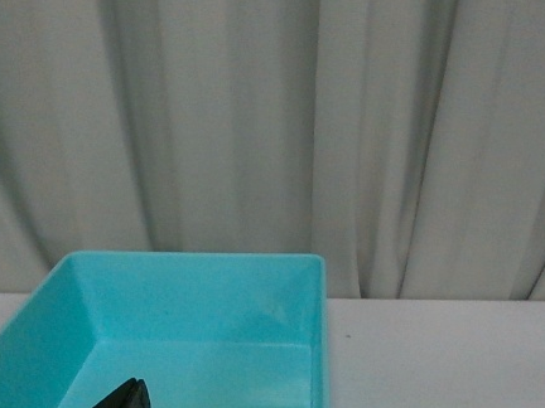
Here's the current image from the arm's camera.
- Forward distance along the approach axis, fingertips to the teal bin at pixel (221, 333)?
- roughly 32.7 centimetres
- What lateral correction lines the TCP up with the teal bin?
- 8.4 centimetres left
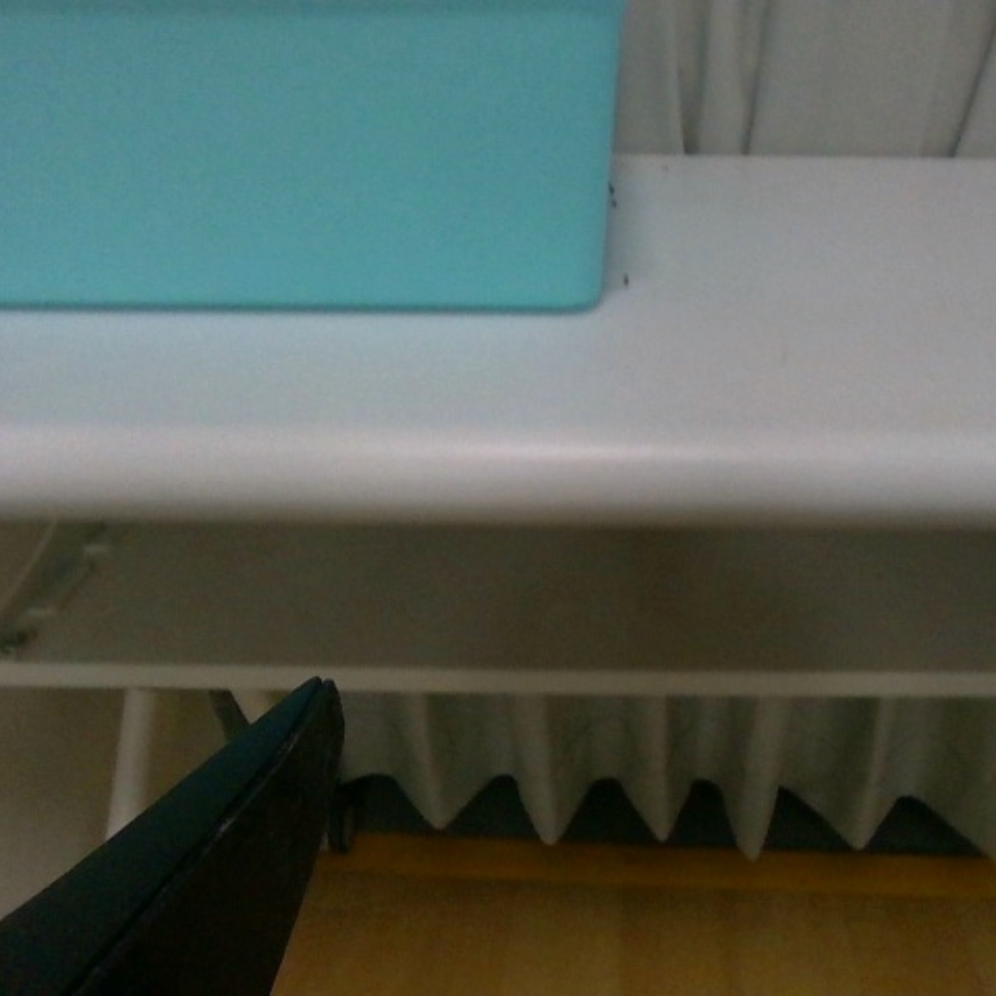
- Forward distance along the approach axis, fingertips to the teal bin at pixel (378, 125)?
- roughly 22.9 centimetres
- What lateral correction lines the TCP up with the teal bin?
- 8.0 centimetres left
